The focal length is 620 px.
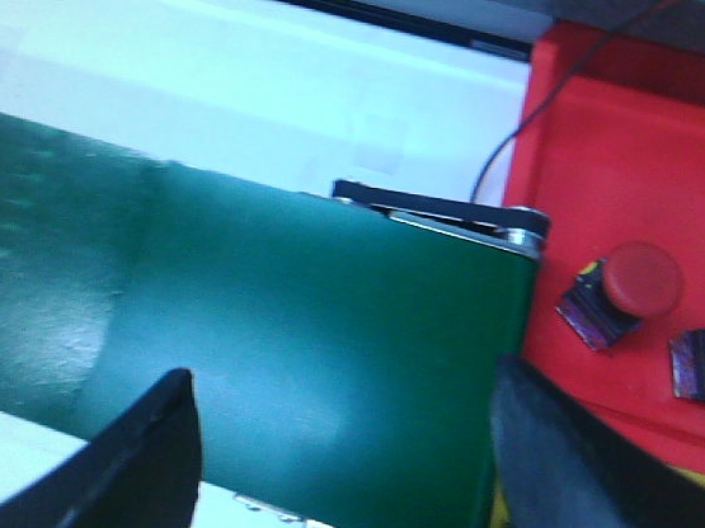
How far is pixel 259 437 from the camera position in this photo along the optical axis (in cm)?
28.6

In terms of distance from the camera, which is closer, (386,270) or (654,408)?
(386,270)

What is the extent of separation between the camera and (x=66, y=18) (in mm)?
442

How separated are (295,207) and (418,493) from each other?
0.481 feet

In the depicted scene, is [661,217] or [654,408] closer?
[654,408]

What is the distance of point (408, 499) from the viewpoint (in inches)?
10.90

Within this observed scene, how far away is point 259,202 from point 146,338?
8.6 centimetres

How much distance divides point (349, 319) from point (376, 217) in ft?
0.175

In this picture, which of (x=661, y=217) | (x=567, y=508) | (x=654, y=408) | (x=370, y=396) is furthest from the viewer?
(x=661, y=217)

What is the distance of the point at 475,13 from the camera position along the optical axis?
0.403m

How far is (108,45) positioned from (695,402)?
43.7cm

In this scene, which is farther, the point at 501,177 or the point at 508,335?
the point at 501,177

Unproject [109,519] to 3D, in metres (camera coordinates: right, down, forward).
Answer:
(-0.029, 0.031, 0.076)

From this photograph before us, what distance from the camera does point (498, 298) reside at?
30.1cm

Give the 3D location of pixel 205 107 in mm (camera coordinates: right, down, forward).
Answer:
(-99, -105, 413)

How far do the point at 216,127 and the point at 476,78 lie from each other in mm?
177

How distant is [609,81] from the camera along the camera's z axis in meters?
0.410

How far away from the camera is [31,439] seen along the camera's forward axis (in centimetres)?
35.9

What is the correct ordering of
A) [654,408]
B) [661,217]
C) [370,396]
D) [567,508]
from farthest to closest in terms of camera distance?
[661,217] → [654,408] → [370,396] → [567,508]

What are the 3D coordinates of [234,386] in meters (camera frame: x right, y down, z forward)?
(-0.055, 0.057, 0.293)

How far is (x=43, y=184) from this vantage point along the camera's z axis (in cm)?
32.2

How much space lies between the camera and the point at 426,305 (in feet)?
0.988

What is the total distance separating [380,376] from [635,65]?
0.264 m
